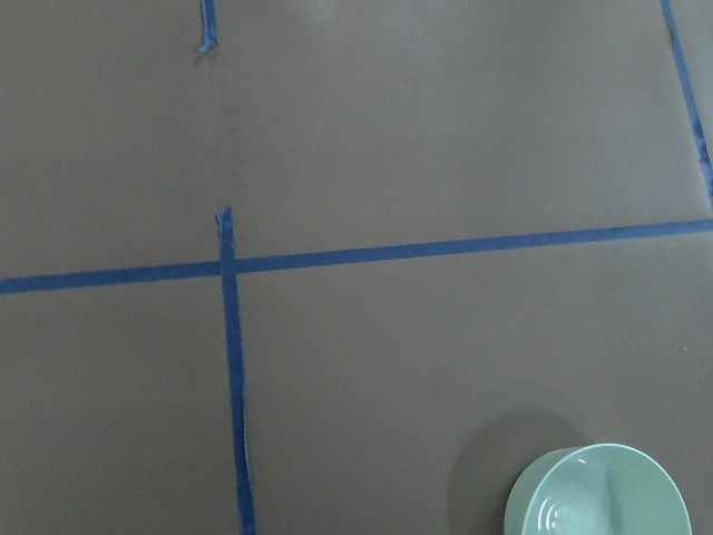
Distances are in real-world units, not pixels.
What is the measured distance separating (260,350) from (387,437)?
0.314 feet

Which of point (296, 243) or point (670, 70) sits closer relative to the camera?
point (296, 243)

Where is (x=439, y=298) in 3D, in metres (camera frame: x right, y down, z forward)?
(0.055, 0.018, 0.343)

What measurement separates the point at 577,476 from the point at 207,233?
0.290 meters

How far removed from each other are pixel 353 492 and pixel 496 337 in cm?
13.5

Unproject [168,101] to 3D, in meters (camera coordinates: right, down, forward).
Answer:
(-0.118, -0.106, 0.325)

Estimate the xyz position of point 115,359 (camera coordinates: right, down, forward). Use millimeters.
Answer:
(-139, 51, 297)

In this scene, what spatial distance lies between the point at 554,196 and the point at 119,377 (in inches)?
12.25

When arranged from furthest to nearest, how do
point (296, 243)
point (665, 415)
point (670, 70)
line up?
point (670, 70) > point (665, 415) > point (296, 243)

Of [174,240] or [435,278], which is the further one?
[435,278]

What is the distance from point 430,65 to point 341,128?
84 millimetres

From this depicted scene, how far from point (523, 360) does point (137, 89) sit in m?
0.304

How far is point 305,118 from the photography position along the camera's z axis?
34.2 cm

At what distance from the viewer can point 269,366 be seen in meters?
0.314

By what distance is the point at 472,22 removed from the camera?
38.1cm

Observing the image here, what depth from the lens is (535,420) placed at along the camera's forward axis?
34.7cm

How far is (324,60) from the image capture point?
1.153 feet

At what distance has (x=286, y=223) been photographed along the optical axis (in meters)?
0.330

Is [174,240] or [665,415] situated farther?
[665,415]

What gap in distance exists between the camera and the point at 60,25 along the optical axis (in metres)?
0.320

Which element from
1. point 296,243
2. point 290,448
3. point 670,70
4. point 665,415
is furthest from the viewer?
point 670,70

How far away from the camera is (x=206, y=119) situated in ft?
1.077

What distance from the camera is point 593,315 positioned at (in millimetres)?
368
